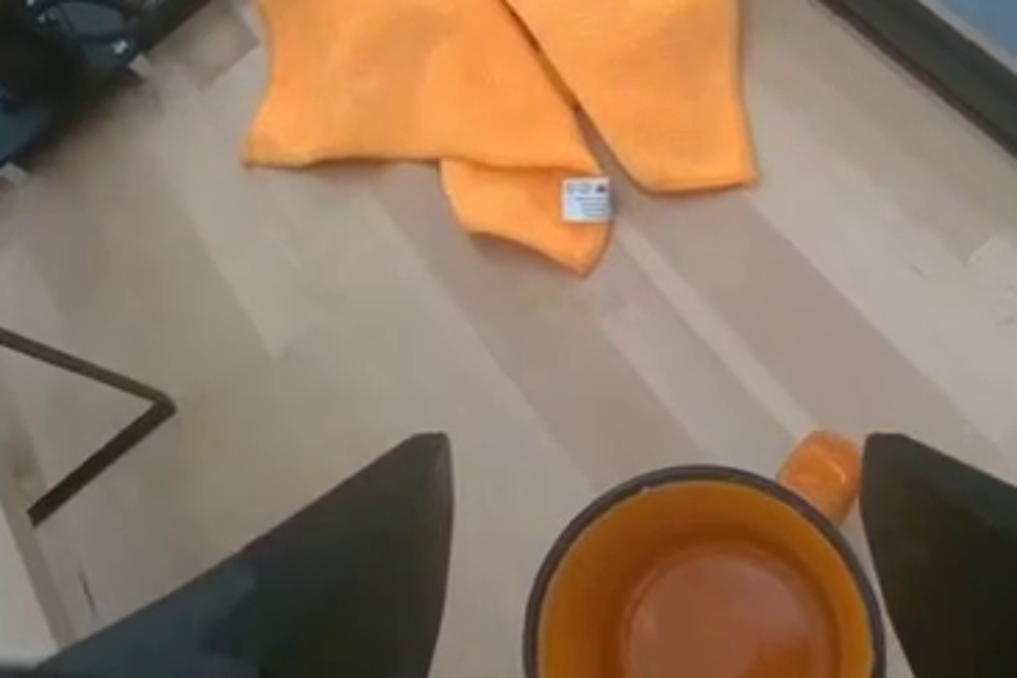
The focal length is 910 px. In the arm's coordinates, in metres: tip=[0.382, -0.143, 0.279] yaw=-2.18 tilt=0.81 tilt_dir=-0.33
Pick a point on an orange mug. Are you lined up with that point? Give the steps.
Orange mug: at (701, 607)
Going straight down, the gripper lands at: (791, 652)
Offset right in the picture ~ -0.034 m
Offset up in the picture ~ 0.018 m
Picture right, in the arm's axes = (cos(yaw), sin(yaw)) = (cos(-2.18), sin(-2.18)) = (-0.572, -0.820)
Picture up, in the arm's axes = (-sin(yaw), cos(yaw)) = (0.820, -0.572)
Move = offset right * picture right + offset up * picture up = -0.034 * (-0.572, -0.820) + 0.018 * (0.820, -0.572) = (0.034, 0.018) m
Target = tip + move = (0.382, -0.143) + (0.034, 0.018) = (0.416, -0.125) m
Distance to move = sqrt(0.034**2 + 0.018**2) = 0.038 m
Lined up (within 0.02 m)? 0.038 >= 0.02, so no
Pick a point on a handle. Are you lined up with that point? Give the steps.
Handle: at (821, 473)
Going straight down, the gripper lands at: (791, 652)
Offset right in the picture ~ 0.018 m
Offset up in the picture ~ 0.053 m
Picture right, in the arm's axes = (cos(yaw), sin(yaw)) = (cos(-2.18), sin(-2.18)) = (-0.572, -0.820)
Picture up, in the arm's axes = (-sin(yaw), cos(yaw)) = (0.820, -0.572)
Move = offset right * picture right + offset up * picture up = 0.018 * (-0.572, -0.820) + 0.053 * (0.820, -0.572) = (0.033, -0.045) m
Target = tip + move = (0.382, -0.143) + (0.033, -0.045) = (0.415, -0.188) m
Distance to move = sqrt(0.033**2 + (-0.045)**2) = 0.056 m
Lined up (within 0.02 m)? 0.056 >= 0.02, so no
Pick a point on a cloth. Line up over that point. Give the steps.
Cloth: at (534, 4)
Going straight down, the gripper lands at: (791, 652)
Offset right in the picture ~ -0.098 m
Offset up in the picture ~ 0.310 m
Picture right, in the arm's axes = (cos(yaw), sin(yaw)) = (cos(-2.18), sin(-2.18)) = (-0.572, -0.820)
Picture up, in the arm's axes = (-sin(yaw), cos(yaw)) = (0.820, -0.572)
Move = offset right * picture right + offset up * picture up = -0.098 * (-0.572, -0.820) + 0.310 * (0.820, -0.572) = (0.310, -0.097) m
Target = tip + move = (0.382, -0.143) + (0.310, -0.097) = (0.692, -0.240) m
Distance to move = sqrt(0.310**2 + (-0.097)**2) = 0.325 m
Lined up to begin with (within 0.02 m)? 0.325 >= 0.02, so no
